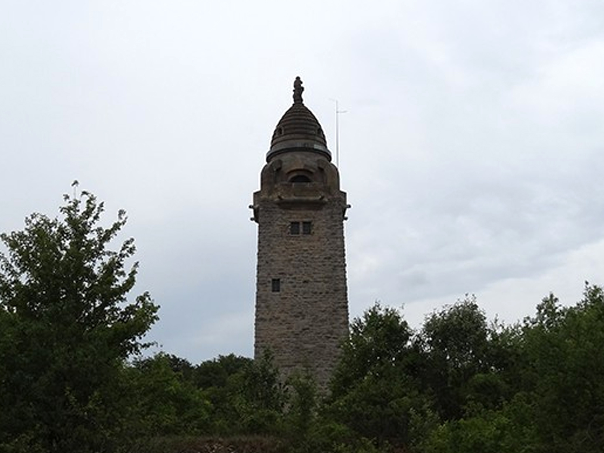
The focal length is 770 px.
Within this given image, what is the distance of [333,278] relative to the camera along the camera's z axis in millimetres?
31225

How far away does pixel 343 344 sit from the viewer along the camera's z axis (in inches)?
1005

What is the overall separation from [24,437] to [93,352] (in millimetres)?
1625

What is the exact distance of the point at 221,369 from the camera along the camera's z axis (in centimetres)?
6466

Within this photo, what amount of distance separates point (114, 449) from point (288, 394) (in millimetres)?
14365

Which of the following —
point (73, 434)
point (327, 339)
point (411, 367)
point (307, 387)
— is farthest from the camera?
point (327, 339)

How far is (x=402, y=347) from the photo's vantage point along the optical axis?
25.2 m

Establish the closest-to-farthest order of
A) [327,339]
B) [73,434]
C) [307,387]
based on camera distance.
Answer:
[73,434] → [307,387] → [327,339]

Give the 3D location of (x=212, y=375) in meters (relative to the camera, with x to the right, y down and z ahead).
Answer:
(-7.34, 12.13, 62.50)

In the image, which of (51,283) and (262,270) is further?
(262,270)

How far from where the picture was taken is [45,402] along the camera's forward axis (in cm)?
1203

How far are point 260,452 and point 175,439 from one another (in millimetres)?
2187

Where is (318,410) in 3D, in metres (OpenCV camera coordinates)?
(0.50, 5.43, 22.68)

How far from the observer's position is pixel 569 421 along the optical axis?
15.4 meters

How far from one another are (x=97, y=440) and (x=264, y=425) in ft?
32.9

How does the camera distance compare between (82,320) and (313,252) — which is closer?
(82,320)

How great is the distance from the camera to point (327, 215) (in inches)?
1267

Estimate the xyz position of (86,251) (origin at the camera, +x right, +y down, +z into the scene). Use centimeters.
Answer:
(-376, 43, 1335)

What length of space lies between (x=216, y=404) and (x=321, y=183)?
12639mm

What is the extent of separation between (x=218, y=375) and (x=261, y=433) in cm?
4247

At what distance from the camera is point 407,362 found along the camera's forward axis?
2466 centimetres

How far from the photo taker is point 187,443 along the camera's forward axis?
19.4 meters

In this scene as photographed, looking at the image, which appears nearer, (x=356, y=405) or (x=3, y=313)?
(x=3, y=313)
